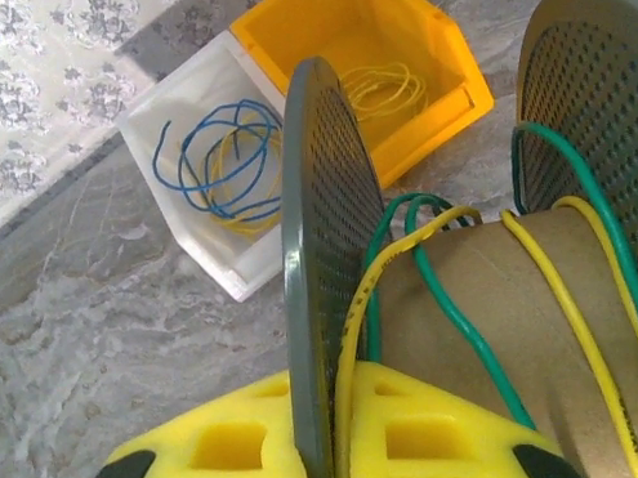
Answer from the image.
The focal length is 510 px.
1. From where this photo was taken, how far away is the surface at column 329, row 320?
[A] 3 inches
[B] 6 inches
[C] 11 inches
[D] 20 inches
A
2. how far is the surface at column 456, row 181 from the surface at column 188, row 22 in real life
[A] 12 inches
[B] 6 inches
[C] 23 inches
A
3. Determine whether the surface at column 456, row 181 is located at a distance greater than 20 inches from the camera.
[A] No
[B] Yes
A
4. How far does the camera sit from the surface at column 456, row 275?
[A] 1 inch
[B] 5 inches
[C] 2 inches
B
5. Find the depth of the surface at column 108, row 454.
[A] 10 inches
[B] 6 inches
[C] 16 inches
C
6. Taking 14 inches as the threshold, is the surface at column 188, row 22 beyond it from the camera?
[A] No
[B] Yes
B
